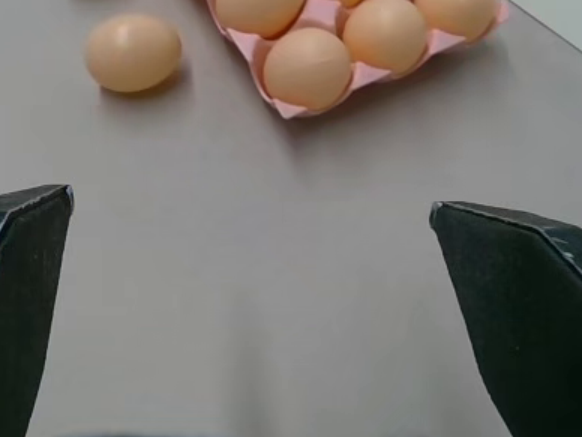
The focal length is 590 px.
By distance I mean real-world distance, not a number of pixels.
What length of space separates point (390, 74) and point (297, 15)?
0.055 metres

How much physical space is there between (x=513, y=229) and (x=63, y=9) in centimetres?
31.7

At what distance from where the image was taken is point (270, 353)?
0.730 feet

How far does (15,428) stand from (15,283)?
1.8cm

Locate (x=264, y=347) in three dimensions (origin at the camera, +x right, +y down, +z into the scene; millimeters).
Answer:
(-10, 48, 224)

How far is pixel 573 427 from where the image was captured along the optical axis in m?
0.074

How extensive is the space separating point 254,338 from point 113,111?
0.457ft

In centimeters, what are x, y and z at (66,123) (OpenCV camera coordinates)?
(-11.2, -4.7, 28.2)

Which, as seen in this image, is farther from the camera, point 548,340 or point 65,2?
point 65,2

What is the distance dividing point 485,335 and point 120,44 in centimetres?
22.5

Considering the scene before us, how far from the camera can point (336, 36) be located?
28.9 cm

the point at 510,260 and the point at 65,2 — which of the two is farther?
the point at 65,2

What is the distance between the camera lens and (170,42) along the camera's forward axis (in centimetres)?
27.9

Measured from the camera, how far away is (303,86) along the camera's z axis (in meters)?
0.263

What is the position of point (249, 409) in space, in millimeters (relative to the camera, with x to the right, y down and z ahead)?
(-15, 67, 213)

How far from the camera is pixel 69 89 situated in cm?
29.4

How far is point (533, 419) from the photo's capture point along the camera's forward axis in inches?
3.22

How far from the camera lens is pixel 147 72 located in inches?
10.75

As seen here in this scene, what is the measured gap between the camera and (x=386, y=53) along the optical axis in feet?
0.896

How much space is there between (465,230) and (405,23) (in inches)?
7.88
